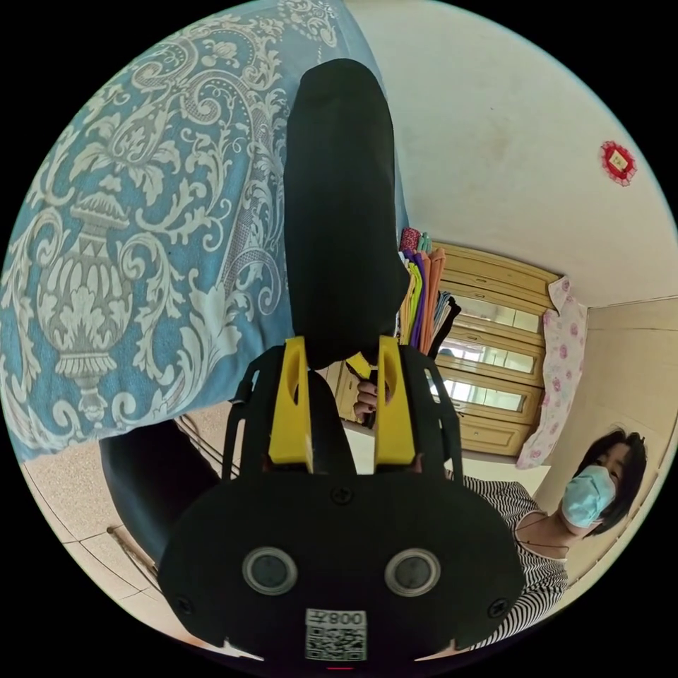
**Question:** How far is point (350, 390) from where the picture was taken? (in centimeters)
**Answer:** The camera is 204 centimeters from point (350, 390).

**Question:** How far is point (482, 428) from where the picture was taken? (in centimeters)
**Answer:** The camera is 161 centimeters from point (482, 428).

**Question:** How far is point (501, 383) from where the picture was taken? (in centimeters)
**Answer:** The camera is 147 centimeters from point (501, 383).

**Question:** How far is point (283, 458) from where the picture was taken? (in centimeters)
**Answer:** The camera is 6 centimeters from point (283, 458).

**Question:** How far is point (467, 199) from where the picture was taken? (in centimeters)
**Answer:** The camera is 89 centimeters from point (467, 199).

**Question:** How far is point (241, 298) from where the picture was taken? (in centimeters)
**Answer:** The camera is 18 centimeters from point (241, 298).

